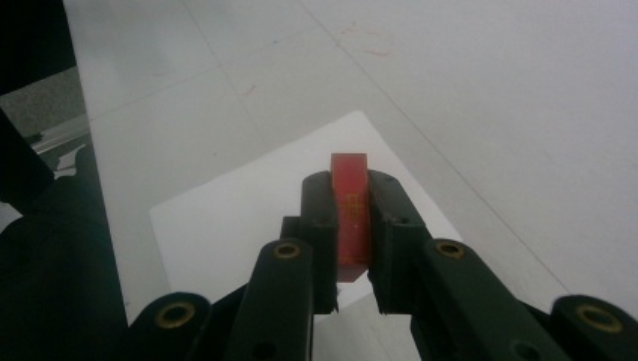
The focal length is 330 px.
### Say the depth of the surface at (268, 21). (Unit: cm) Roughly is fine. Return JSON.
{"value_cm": 28}

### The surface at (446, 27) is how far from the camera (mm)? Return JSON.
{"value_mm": 262}

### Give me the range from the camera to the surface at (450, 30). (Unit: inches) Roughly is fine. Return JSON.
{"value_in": 10}

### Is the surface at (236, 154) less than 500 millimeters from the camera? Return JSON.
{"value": true}

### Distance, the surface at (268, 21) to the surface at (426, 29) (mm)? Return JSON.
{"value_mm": 134}

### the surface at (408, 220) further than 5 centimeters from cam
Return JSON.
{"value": true}

